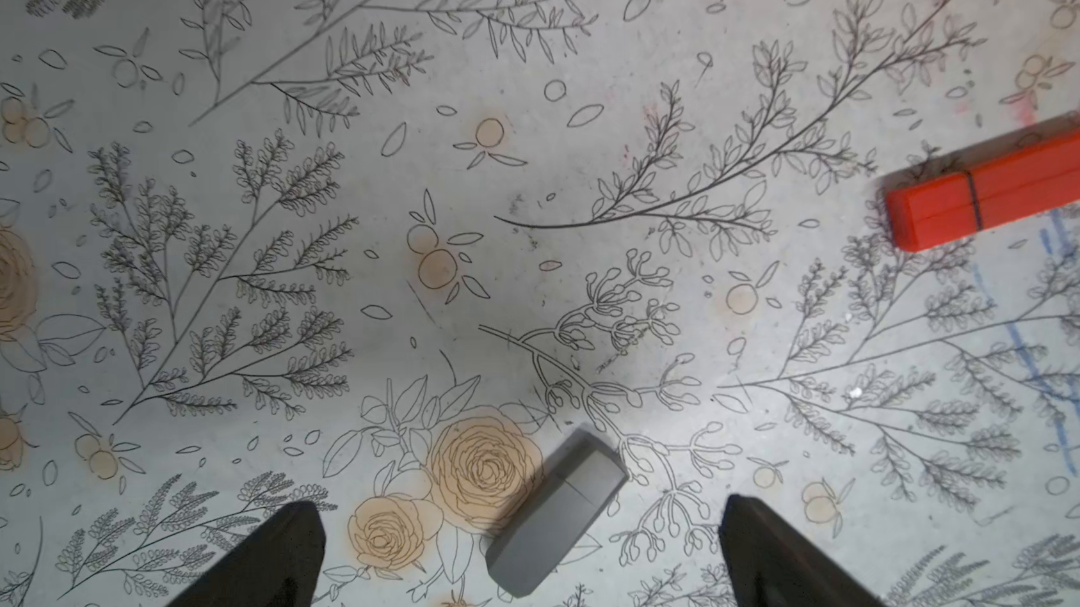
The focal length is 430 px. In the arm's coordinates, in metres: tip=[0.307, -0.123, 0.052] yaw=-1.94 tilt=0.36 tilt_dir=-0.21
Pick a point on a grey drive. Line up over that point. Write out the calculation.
Grey drive: at (556, 512)
Spot straight below the gripper: (522, 422)
Gap right in the picture: about 0.010 m
Gap up in the picture: about -0.024 m
Picture right, in the arm's axes = (cos(yaw), sin(yaw)) = (cos(-1.94), sin(-1.94)) = (-0.361, -0.933)
Picture up, in the arm's axes = (-sin(yaw), cos(yaw)) = (0.933, -0.361)
Move = gap right * picture right + gap up * picture up = 0.010 * (-0.361, -0.933) + (-0.024) * (0.933, -0.361) = (-0.026, -0.001) m
Goal = tip + move = (0.307, -0.123) + (-0.026, -0.001) = (0.281, -0.124) m
Length of the move = sqrt((-0.026)^2 + (-0.001)^2) = 0.026 m
Lined up before the move (within 0.02 m)? 0.026 >= 0.02, so no
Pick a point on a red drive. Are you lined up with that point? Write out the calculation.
Red drive: at (1009, 185)
Spot straight below the gripper: (522, 422)
Gap right in the picture: about 0.130 m
Gap up in the picture: about 0.069 m
Picture right, in the arm's axes = (cos(yaw), sin(yaw)) = (cos(-1.94), sin(-1.94)) = (-0.361, -0.933)
Picture up, in the arm's axes = (-sin(yaw), cos(yaw)) = (0.933, -0.361)
Move = gap right * picture right + gap up * picture up = 0.130 * (-0.361, -0.933) + 0.069 * (0.933, -0.361) = (0.017, -0.146) m
Goal = tip + move = (0.307, -0.123) + (0.017, -0.146) = (0.324, -0.269) m
Length of the move = sqrt(0.017^2 + (-0.146)^2) = 0.147 m
Lined up (within 0.02 m)? 0.147 >= 0.02, so no
